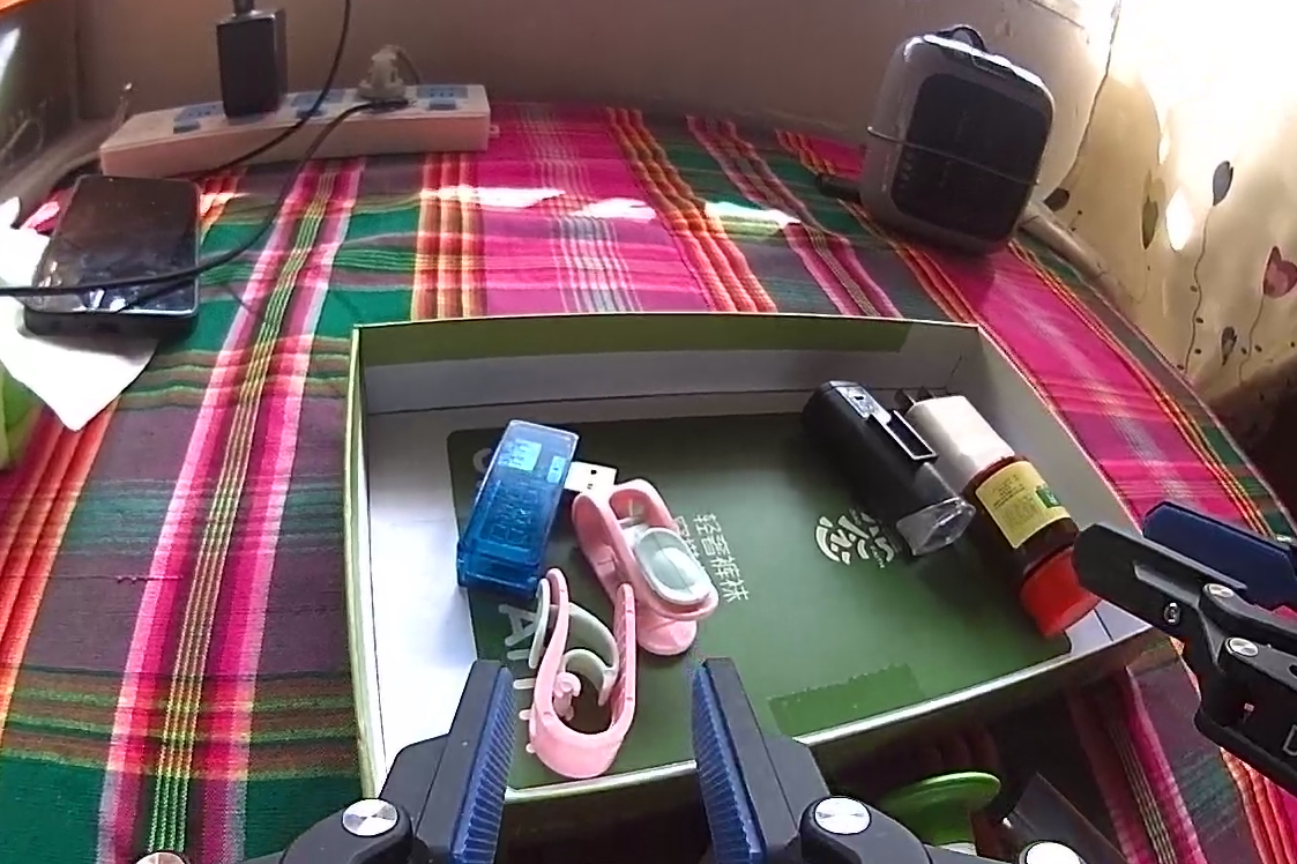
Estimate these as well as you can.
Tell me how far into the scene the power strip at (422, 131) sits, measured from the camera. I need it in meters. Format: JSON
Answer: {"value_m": 0.377}
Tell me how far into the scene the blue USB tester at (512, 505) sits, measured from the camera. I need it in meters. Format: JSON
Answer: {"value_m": 0.184}
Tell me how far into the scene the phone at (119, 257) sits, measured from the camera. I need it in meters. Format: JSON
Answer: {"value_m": 0.244}
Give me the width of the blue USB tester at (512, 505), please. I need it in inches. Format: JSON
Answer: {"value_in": 0.9}
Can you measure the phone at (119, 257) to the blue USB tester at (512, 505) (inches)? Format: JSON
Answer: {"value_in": 8.6}
